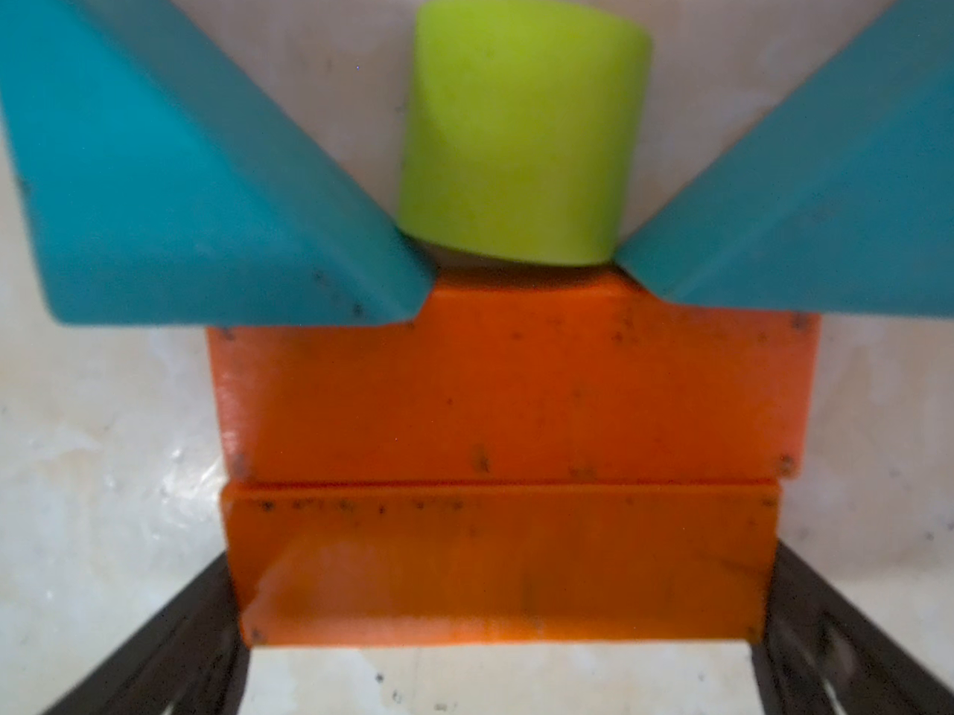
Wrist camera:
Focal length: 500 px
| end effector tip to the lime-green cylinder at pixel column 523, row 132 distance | 7.6 cm |
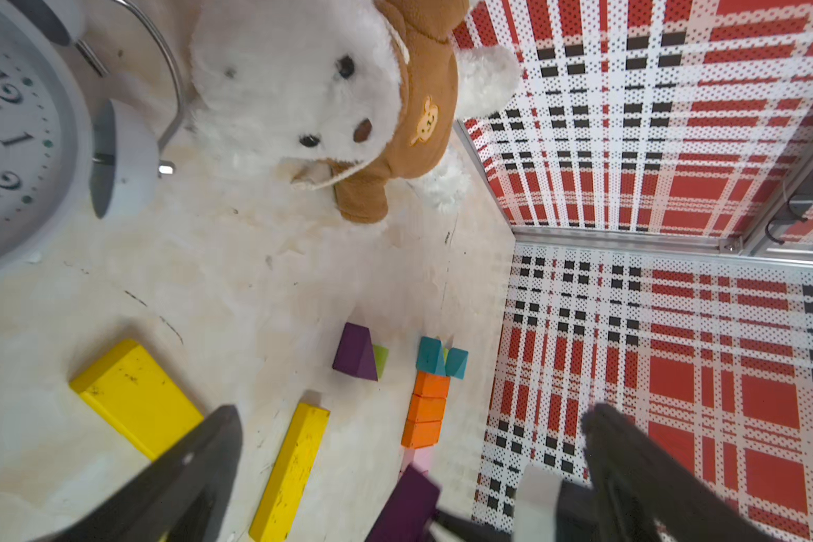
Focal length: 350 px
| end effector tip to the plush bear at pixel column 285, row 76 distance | 16.0 cm |
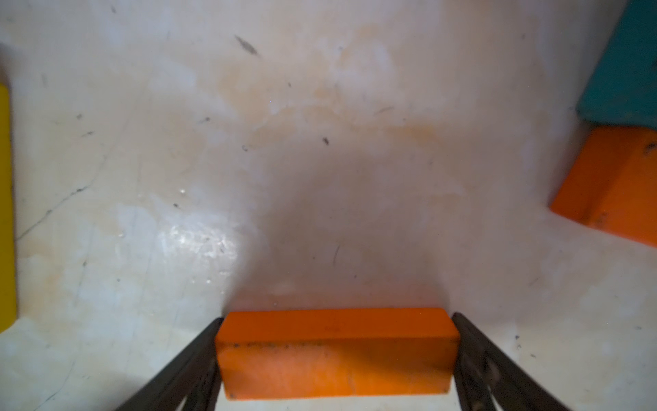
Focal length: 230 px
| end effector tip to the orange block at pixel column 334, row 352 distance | 1.3 cm |
